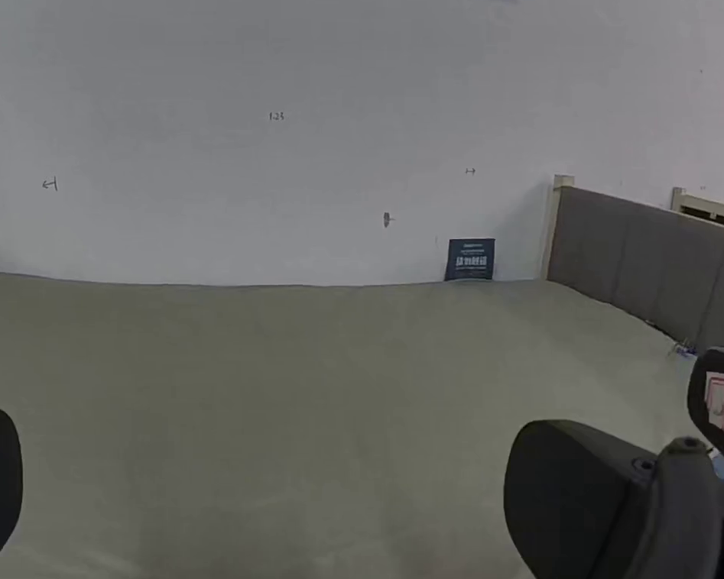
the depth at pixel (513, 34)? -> 47.1 inches.
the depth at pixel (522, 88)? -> 49.9 inches.
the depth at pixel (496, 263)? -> 56.9 inches.
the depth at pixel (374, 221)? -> 49.9 inches.
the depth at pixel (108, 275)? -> 42.6 inches.
